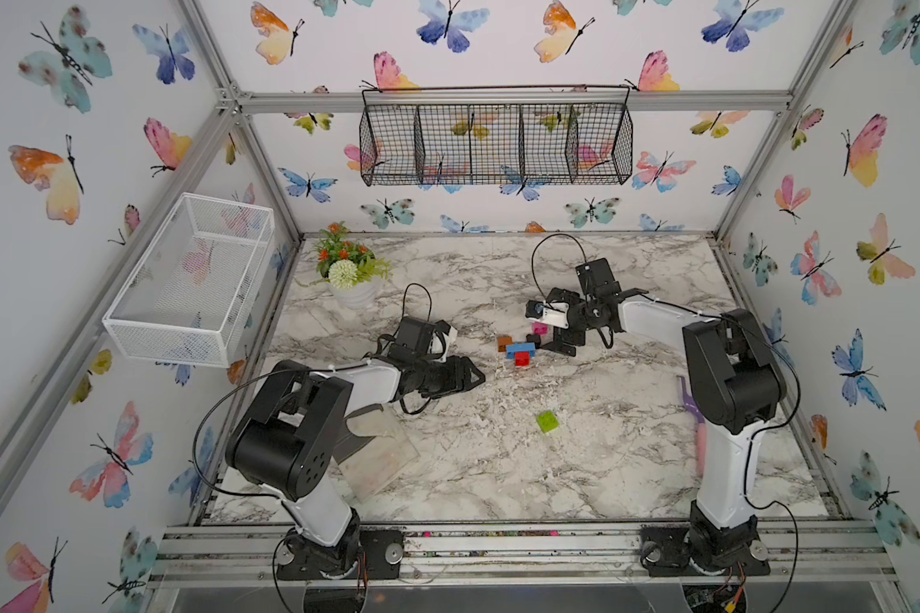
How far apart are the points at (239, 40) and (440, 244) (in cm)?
62.4
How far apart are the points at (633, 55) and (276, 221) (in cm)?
94.3
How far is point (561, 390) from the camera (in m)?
0.950
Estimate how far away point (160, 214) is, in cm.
71.4
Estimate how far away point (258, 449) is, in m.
0.473
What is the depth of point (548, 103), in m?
0.941
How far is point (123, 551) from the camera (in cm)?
68.5
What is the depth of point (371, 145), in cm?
102.0
